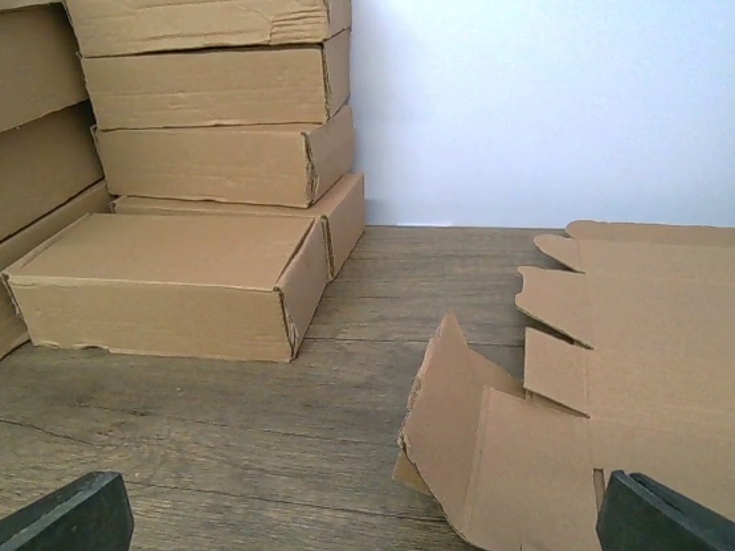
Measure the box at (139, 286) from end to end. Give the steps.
Actual span ~ 19.7 cm
Endpoints: (8, 285), (323, 289)
Span in pixels = sqrt((323 - 8)**2 + (289 - 285)**2) = 315 px
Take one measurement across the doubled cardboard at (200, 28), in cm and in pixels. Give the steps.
Actual span ~ 18.9 cm
Endpoints: (74, 28), (347, 28)
Span in pixels = 347 - 74 = 273 px
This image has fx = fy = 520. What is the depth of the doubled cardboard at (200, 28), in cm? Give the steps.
Distance from the camera = focal length * actual span / span in pixels = 520 * 18.9 / 273 = 36.0 cm
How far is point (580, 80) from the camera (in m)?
0.41
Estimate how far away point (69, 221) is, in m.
0.38
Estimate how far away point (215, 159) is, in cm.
37.5
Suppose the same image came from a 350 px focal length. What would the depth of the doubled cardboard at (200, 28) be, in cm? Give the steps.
Distance from the camera = focal length * actual span / span in pixels = 350 * 18.9 / 273 = 24.2 cm
